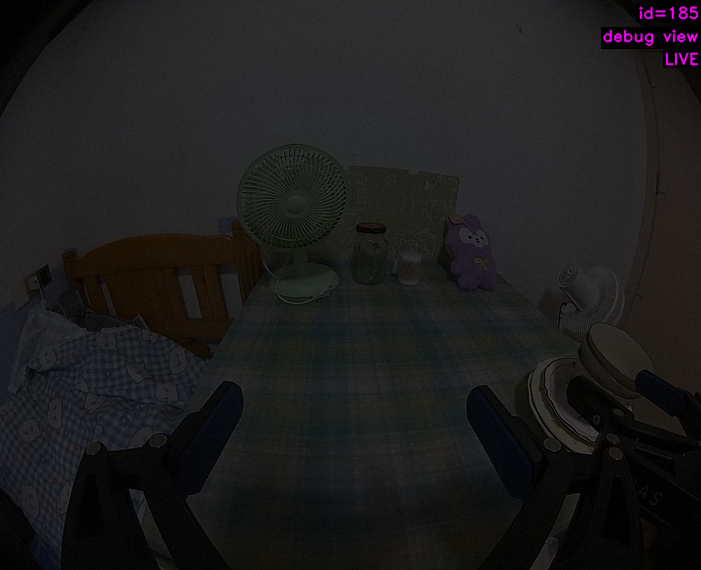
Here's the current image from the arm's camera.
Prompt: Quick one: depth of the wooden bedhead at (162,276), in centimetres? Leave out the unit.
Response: 72.4

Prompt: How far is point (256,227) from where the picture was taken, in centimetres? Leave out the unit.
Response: 47.9

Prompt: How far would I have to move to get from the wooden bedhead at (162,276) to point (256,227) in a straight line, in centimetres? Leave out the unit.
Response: 50.8

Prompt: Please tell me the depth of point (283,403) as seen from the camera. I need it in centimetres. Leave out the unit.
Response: 32.9

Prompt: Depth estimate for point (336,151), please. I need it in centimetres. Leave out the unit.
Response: 62.6

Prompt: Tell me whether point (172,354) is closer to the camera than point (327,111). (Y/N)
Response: N

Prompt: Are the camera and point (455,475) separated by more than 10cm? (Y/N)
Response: Y

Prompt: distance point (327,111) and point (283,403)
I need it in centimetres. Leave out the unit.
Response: 68.2

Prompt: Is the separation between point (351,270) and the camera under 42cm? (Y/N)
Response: N

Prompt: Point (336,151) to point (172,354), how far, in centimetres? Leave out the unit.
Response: 78.3

